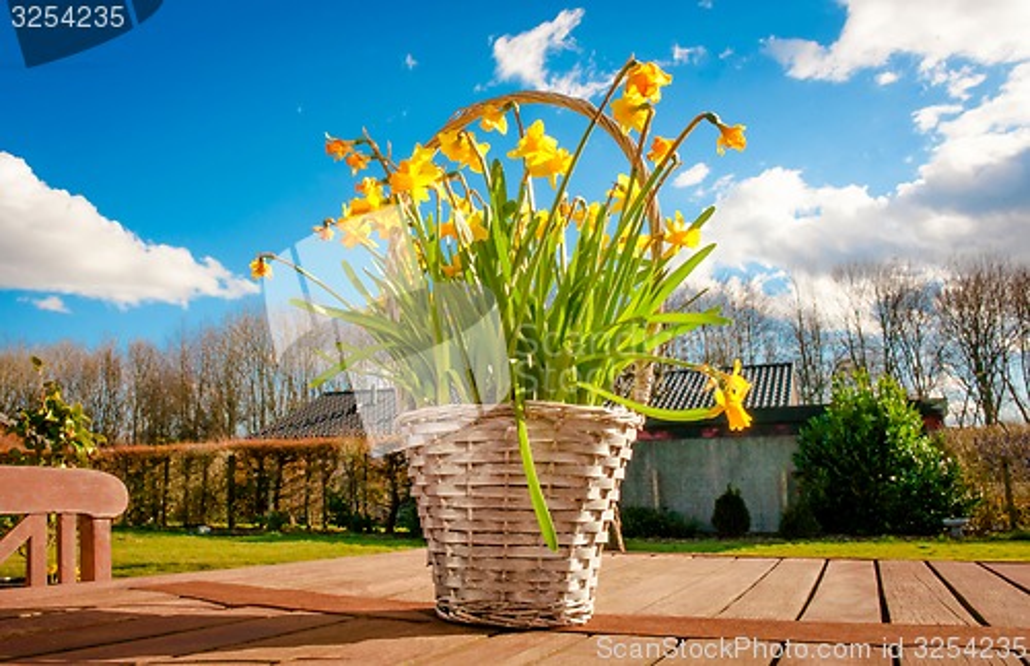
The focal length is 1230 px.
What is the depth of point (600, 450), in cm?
102.3
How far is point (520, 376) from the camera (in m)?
1.028
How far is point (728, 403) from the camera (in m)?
1.019
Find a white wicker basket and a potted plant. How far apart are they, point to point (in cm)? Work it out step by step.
White wicker basket: pixel (503, 512), depth ≈ 101.6 cm
Potted plant: pixel (516, 335), depth ≈ 102.6 cm
Difference in the image plane ≈ 14.7 cm
Depth difference = 102.6 − 101.6 = 1.0 cm
Straight-line distance = √(difference in the image plane² + depth difference²) = √(14.7² + 1.0²) = 14.7 cm
